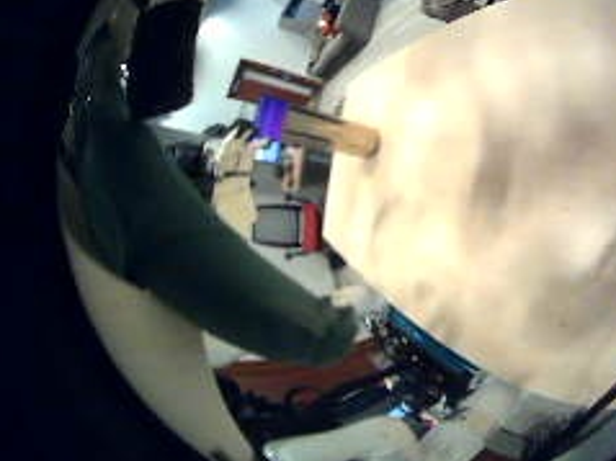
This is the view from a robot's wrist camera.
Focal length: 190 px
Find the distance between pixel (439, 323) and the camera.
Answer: Around 342 millimetres.
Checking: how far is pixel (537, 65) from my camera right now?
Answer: Around 67 millimetres.
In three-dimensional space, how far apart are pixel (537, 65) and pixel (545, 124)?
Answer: Around 114 millimetres.
